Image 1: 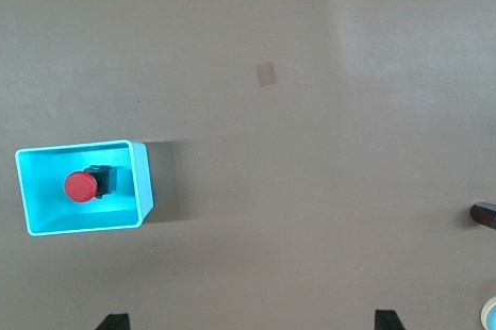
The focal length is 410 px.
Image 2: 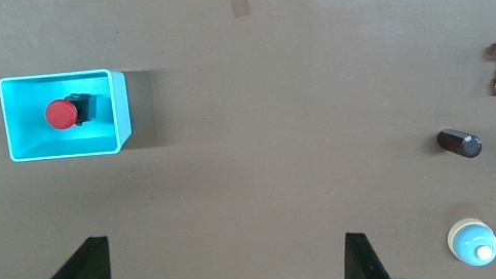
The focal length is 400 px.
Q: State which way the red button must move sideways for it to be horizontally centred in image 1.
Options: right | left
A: right
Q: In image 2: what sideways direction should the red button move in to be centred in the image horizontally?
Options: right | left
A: right
